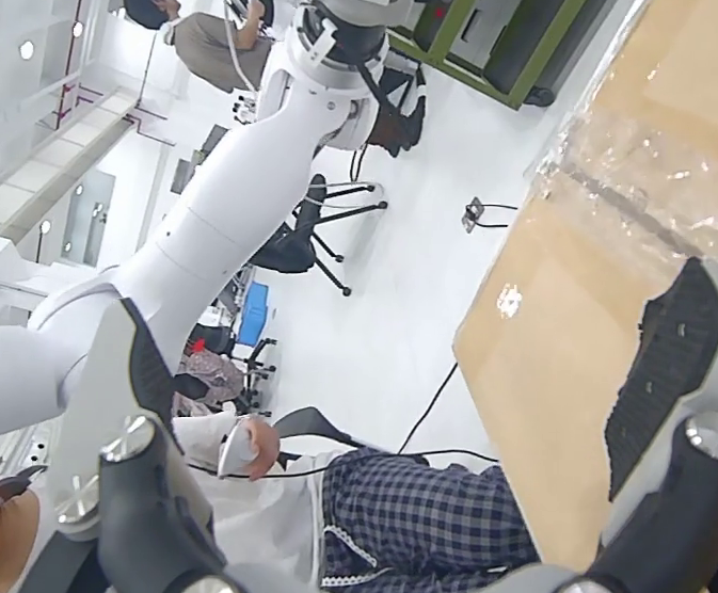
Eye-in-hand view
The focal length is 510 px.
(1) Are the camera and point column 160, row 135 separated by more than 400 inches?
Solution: no
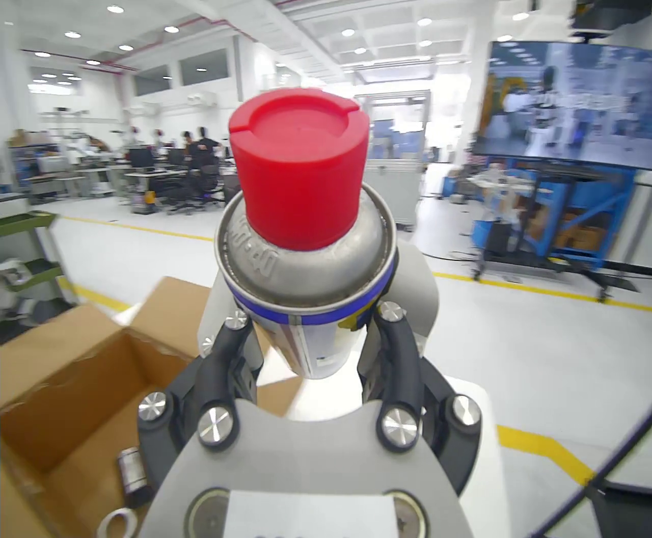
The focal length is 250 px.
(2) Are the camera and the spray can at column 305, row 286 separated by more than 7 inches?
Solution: no
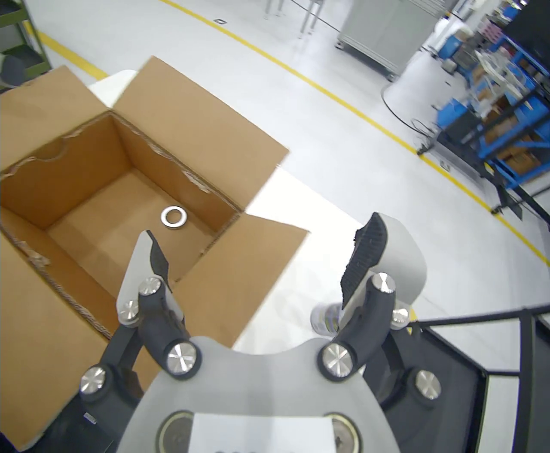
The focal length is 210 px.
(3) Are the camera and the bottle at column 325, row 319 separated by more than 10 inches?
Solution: yes
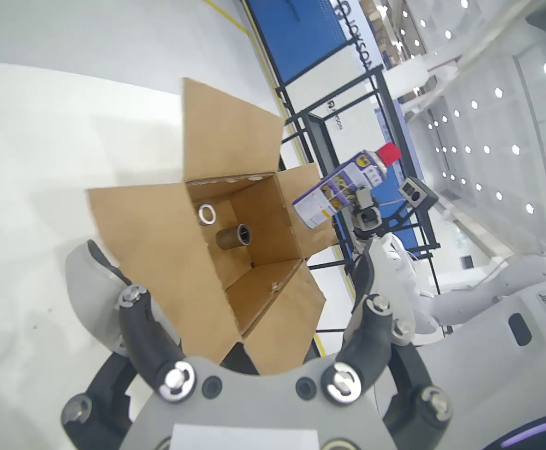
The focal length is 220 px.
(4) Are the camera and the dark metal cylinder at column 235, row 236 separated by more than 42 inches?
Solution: no
